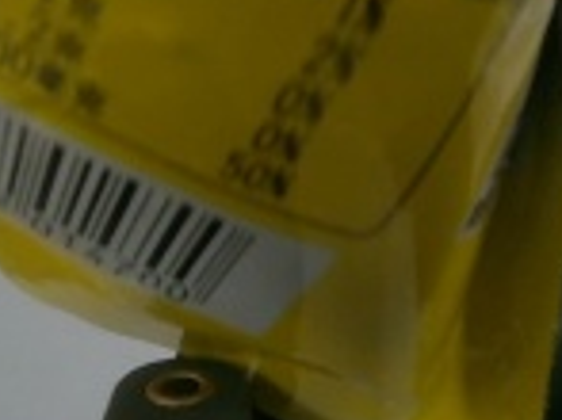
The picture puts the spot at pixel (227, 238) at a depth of 2.3 in.
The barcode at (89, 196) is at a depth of 2.3 in.
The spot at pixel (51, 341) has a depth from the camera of 6.7 in.
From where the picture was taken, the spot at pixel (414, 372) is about 2.8 in away.
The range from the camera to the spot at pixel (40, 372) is 6.6 in.
